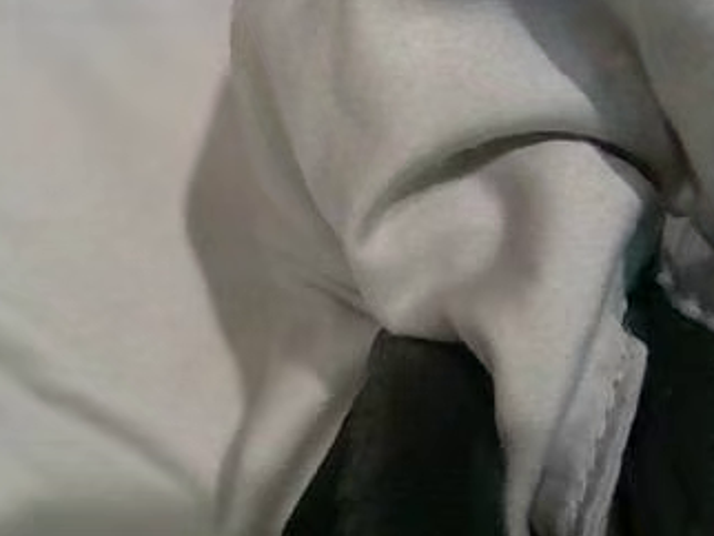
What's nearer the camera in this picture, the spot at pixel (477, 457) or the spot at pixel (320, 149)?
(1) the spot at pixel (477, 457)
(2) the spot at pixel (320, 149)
(1) the spot at pixel (477, 457)
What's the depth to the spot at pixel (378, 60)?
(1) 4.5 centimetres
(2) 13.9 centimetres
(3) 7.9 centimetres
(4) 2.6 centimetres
(3) 7.9 centimetres
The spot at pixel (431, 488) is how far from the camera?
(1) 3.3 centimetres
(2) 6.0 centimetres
(2) 6.0 centimetres
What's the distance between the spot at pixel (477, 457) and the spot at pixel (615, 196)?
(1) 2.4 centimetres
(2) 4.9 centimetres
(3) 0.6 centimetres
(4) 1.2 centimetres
(1) 2.4 centimetres
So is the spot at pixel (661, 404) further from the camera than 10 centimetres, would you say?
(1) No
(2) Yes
(1) No
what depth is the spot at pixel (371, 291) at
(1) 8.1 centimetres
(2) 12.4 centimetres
(1) 8.1 centimetres
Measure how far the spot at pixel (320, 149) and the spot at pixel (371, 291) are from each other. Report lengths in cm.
1.7 centimetres
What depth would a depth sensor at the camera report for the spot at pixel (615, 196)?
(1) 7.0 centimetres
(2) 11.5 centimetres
(1) 7.0 centimetres
